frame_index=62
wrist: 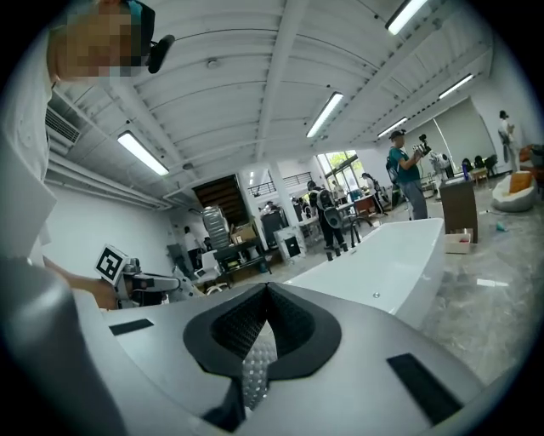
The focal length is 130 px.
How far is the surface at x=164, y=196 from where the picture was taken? 2.85 metres
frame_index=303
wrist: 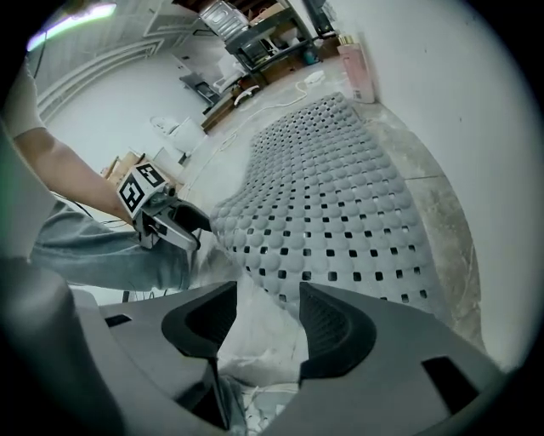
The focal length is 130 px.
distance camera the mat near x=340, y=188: 0.16 metres
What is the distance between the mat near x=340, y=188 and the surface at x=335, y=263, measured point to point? 0.10 metres
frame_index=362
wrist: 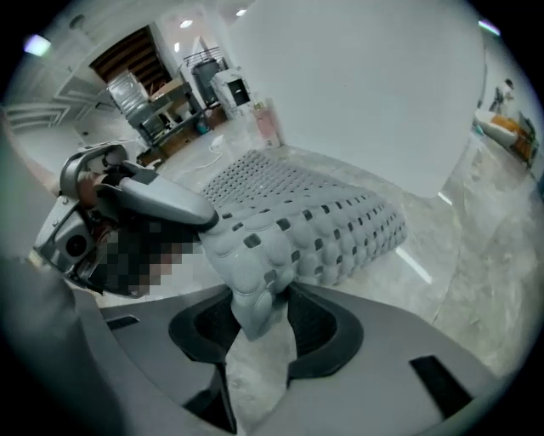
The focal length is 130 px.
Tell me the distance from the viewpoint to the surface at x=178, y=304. 0.06 metres
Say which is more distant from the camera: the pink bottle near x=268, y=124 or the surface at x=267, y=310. the pink bottle near x=268, y=124
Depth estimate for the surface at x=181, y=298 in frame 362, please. 0.07 metres
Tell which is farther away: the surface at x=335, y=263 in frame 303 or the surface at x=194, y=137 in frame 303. the surface at x=194, y=137 in frame 303
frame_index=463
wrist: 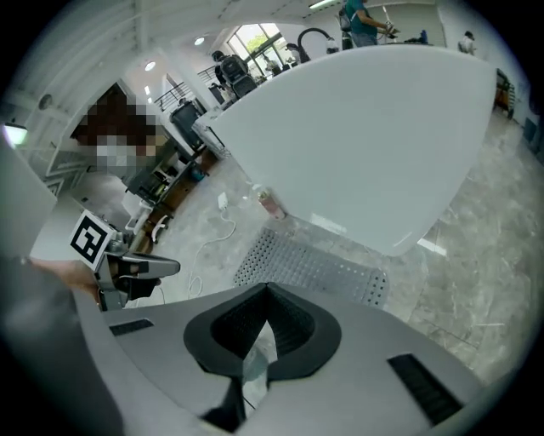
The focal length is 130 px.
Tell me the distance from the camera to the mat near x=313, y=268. 0.52 metres
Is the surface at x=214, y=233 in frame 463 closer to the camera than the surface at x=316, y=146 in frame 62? yep
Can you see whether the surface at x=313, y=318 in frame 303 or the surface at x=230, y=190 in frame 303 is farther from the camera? the surface at x=230, y=190 in frame 303
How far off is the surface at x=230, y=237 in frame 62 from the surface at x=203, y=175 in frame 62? 1.74 metres
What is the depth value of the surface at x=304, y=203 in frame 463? 0.52 metres
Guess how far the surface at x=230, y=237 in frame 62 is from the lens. 3.24 metres
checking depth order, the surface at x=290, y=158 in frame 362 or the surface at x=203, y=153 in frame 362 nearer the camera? the surface at x=290, y=158 in frame 362
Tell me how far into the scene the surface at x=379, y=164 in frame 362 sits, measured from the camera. 0.27 metres
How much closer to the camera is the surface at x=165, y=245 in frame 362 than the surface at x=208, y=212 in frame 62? 3.13 metres
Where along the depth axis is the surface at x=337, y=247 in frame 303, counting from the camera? 0.13 metres
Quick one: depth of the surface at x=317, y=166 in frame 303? 0.20 metres
